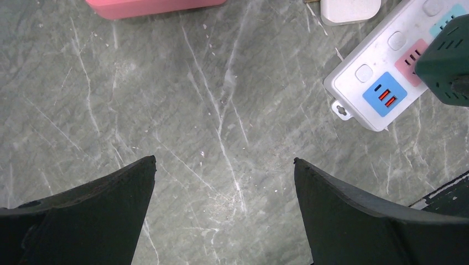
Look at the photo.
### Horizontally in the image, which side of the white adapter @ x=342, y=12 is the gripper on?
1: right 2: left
2

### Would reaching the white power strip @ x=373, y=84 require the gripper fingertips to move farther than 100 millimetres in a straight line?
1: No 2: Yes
2

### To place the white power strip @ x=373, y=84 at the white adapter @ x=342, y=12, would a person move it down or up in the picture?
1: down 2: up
2

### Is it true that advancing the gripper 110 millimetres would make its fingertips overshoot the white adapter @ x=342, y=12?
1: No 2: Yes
1

